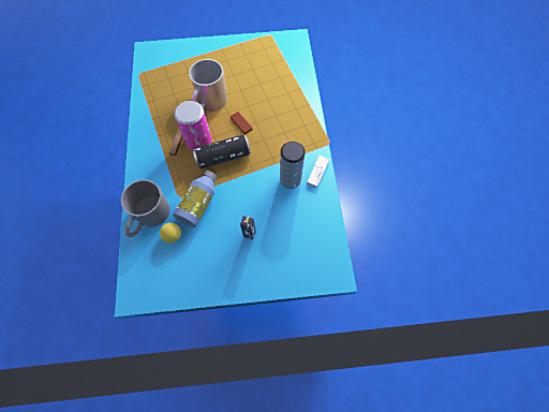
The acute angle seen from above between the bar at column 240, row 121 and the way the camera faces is 37°.
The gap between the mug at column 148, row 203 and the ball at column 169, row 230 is 1.9 cm.
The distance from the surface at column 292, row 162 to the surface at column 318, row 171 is 14.3 cm.
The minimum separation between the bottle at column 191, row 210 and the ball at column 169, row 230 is 1.4 cm.
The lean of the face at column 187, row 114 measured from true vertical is 90°.
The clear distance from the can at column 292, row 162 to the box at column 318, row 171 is 1.5 cm.
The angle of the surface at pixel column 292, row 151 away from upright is 90°.
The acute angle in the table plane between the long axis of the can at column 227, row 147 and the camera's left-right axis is 18°.
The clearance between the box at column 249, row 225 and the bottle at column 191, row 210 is 10.1 cm.
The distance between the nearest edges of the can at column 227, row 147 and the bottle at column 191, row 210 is 1.8 cm.
